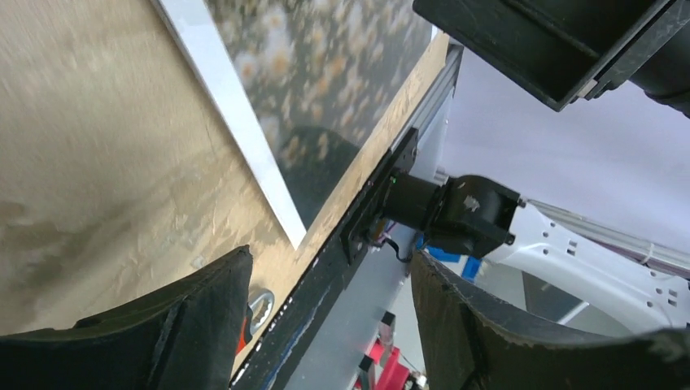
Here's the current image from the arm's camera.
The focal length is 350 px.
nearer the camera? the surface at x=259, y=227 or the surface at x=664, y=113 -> The surface at x=259, y=227 is closest.
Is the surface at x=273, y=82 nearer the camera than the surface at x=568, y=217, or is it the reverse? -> Should be the surface at x=273, y=82.
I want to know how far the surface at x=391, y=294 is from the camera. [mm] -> Its depth is about 820 mm.
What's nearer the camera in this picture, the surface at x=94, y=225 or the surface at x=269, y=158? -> Looks like the surface at x=94, y=225.
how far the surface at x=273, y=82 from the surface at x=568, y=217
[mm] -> Straight line: 701 mm.
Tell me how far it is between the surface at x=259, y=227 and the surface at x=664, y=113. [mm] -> It comes to 592 mm.
